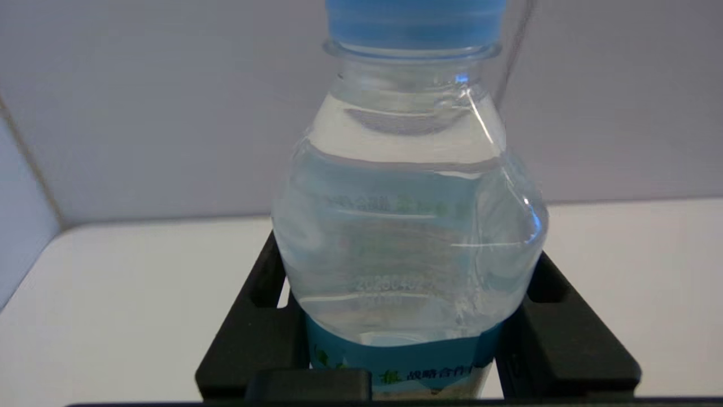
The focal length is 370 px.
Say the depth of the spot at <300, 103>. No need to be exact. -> Looks like 0.32 m.
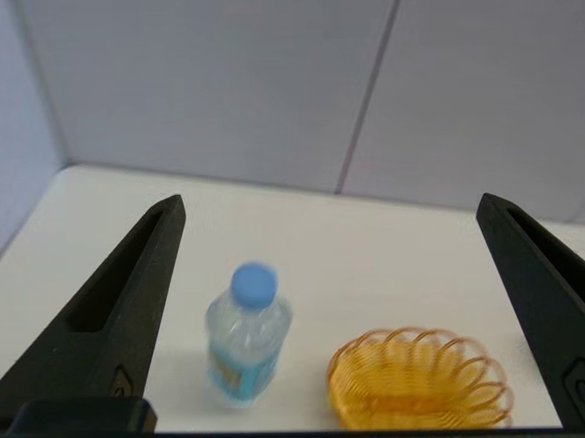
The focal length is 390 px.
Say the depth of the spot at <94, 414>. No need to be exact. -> Looks like 0.06 m.
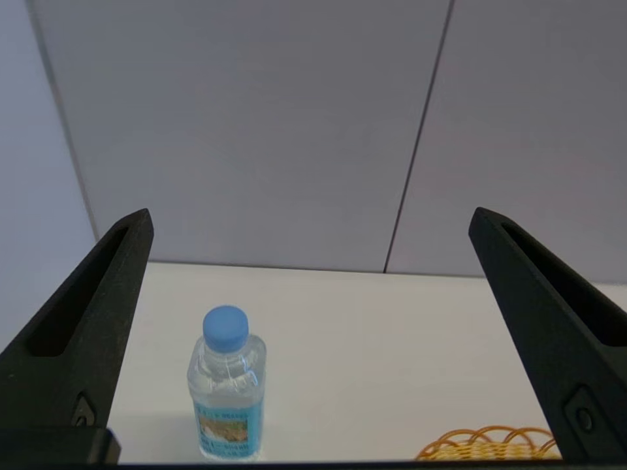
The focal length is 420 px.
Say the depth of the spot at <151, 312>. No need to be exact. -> Looks like 0.52 m.
